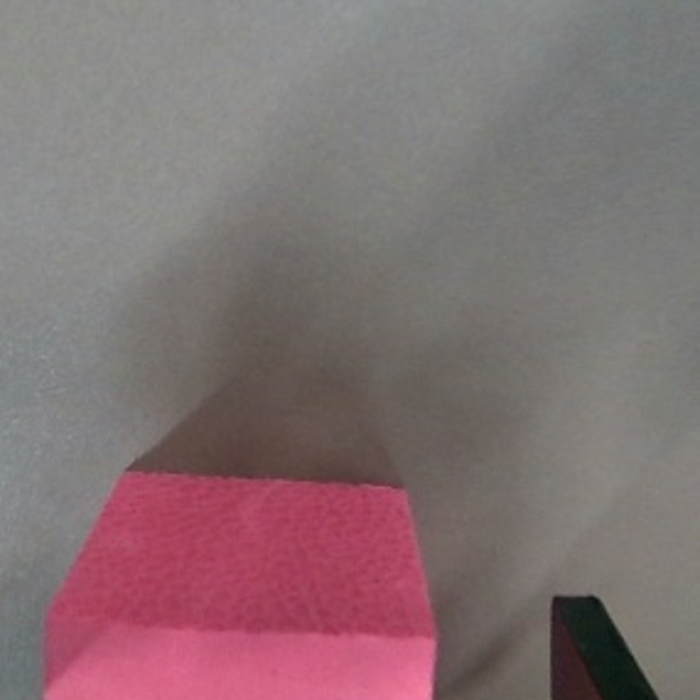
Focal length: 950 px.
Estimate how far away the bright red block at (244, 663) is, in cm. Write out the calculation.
Actual span ≈ 5.7 cm
Endpoints: (45, 663), (433, 663)
Apparent span = 433 − 45 = 388 px
Distance from the camera = focal length × actual span / apparent span = 950 × 5.7 / 388 = 14.0 cm
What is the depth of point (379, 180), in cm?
19.0
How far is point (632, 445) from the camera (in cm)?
20.0
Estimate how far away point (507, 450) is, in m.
0.200
